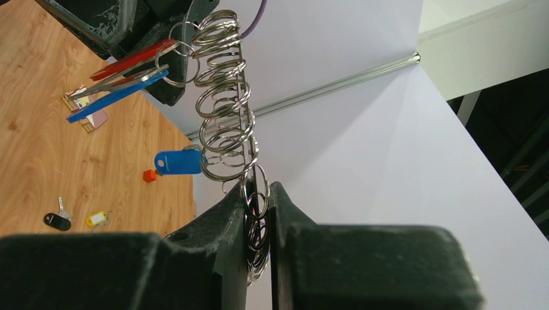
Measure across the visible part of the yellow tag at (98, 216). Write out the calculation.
Actual size ≈ 4.2 cm
Endpoints: (87, 223), (106, 213)
Size in the image = √((106 − 87)² + (223 − 213)²) = 21 px
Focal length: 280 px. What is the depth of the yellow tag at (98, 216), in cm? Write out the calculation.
Depth = focal length × actual size / size in the image = 280 × 4.2 / 21 = 56.0 cm
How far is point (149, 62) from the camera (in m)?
0.18
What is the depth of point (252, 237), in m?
0.10
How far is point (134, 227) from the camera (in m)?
0.67
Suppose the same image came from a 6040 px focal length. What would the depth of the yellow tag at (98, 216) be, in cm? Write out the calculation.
Depth = focal length × actual size / size in the image = 6040 × 4.2 / 21 = 1208.0 cm
